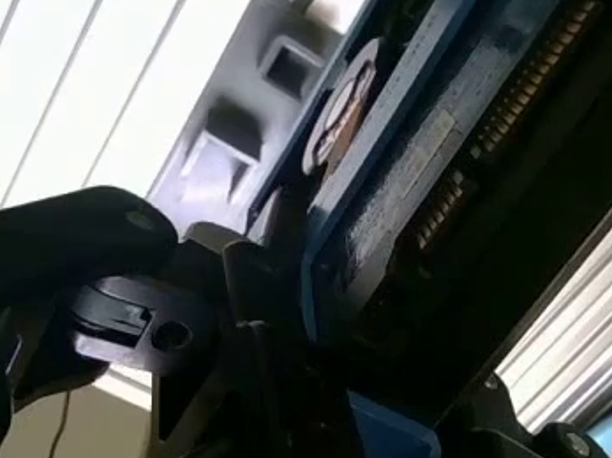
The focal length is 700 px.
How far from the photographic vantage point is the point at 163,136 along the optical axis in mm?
450

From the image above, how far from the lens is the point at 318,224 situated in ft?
0.460

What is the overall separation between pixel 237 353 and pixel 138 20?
0.358 m

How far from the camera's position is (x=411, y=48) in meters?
0.140

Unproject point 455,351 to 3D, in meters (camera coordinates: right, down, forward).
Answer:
(0.024, 0.019, 0.109)

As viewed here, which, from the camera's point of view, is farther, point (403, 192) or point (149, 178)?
point (149, 178)

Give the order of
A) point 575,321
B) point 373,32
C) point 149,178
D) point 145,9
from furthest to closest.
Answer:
point 575,321
point 149,178
point 145,9
point 373,32

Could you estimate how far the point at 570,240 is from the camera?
10.2cm

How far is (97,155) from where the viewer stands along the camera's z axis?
45.5 cm

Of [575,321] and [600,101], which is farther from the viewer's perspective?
[575,321]

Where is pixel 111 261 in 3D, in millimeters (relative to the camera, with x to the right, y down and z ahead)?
(-29, 5, 104)

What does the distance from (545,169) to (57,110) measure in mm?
397

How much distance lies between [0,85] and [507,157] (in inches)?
15.91

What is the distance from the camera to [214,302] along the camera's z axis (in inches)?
4.55

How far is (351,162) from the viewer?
0.460 feet

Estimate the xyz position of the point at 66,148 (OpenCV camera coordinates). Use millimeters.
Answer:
(-153, -50, 454)

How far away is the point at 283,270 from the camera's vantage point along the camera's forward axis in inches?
5.06

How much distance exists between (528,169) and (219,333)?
0.054 m

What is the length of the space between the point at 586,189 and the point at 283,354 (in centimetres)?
4.9

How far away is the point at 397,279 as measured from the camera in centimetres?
10.8

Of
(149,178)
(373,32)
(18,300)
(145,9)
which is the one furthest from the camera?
(149,178)

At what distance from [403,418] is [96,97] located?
375 mm

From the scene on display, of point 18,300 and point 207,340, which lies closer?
point 18,300
